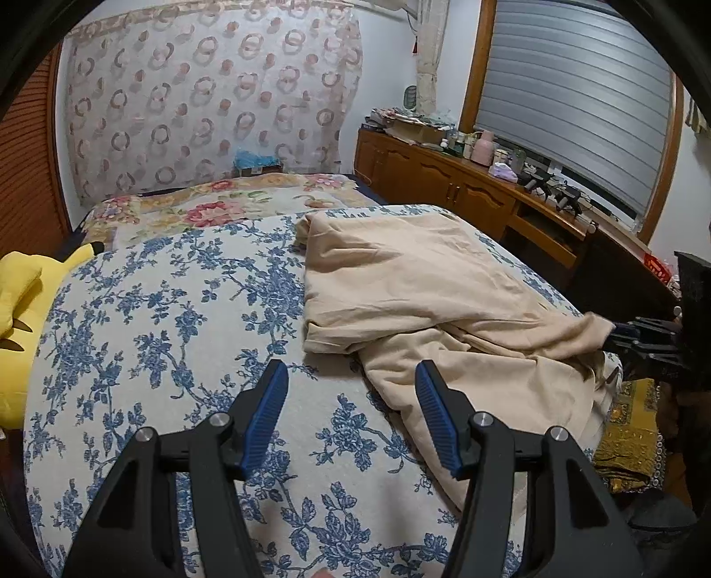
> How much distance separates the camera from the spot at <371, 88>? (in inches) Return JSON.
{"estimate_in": 72.0}
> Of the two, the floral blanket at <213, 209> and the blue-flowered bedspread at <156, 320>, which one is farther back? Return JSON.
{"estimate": "floral blanket"}
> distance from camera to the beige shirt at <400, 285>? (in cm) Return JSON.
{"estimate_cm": 24.4}
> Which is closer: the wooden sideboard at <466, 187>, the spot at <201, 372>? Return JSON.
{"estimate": "spot at <201, 372>"}
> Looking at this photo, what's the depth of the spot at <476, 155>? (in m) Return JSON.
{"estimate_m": 1.480}
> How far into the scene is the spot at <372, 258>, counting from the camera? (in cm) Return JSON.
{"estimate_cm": 27.1}
